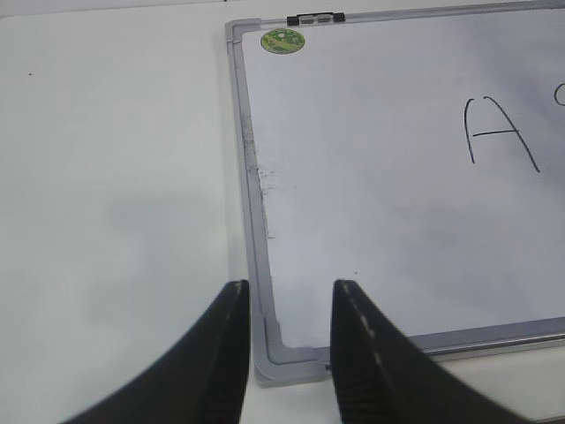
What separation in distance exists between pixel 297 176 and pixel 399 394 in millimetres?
341

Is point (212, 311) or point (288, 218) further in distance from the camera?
point (288, 218)

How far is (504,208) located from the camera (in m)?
0.381

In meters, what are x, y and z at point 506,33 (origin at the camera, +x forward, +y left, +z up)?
(0.547, -0.279, 0.205)

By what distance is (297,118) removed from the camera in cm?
45.5

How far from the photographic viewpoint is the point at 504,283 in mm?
337

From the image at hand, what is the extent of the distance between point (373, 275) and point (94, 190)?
26.2 centimetres

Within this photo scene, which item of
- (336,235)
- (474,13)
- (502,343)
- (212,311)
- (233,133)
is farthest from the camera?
(474,13)

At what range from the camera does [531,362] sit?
12.10 inches

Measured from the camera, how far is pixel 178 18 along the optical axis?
58.8 cm

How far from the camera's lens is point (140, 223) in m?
0.381

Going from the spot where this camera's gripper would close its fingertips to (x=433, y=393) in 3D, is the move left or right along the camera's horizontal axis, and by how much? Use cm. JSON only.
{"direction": "right", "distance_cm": 2.1}

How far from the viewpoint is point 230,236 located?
1.222 feet

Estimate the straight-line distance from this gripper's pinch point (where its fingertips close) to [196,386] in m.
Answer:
0.053

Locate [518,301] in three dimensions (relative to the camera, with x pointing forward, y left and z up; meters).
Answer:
(0.328, -0.176, -0.078)

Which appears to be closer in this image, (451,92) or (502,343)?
(502,343)

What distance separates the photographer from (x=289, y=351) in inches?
11.97

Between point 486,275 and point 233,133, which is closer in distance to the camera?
point 486,275

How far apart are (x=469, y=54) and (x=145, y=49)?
0.394 meters

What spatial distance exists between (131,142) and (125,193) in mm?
66

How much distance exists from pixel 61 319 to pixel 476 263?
322 mm

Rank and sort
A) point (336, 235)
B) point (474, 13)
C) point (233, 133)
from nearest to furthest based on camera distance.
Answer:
point (336, 235), point (233, 133), point (474, 13)

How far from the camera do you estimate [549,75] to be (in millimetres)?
495

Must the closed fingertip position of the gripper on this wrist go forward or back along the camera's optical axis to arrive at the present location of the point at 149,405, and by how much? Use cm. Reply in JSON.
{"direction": "back", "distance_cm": 5.6}

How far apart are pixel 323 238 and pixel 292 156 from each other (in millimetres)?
97

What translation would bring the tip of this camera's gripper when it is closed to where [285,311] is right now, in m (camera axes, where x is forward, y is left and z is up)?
(0.203, 0.001, -0.049)

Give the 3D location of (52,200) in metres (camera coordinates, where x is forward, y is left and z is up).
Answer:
(0.399, 0.209, -0.003)
